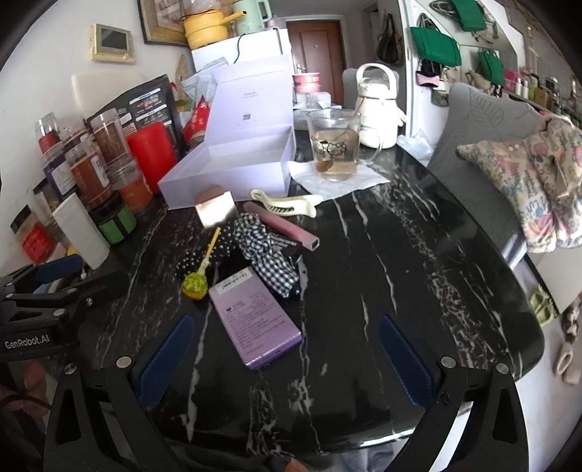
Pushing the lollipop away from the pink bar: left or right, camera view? Left.
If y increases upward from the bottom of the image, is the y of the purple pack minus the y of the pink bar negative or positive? Negative.
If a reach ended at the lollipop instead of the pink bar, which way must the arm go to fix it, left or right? Right.
